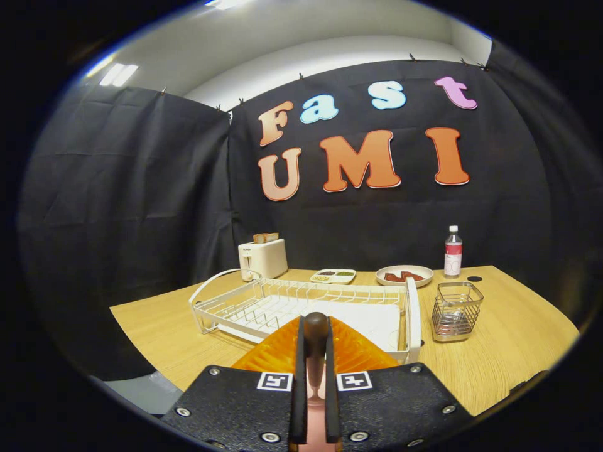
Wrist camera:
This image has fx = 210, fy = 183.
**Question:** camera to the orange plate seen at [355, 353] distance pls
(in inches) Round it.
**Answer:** 3 inches

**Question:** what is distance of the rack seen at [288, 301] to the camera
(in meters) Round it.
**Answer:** 0.49 meters

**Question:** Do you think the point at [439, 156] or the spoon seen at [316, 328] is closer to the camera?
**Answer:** The spoon seen at [316, 328]

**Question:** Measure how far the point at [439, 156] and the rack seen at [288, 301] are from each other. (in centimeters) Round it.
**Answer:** 83 centimeters

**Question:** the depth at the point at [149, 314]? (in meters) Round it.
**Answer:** 0.39 meters

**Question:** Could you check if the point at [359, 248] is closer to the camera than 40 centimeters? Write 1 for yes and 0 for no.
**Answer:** 0

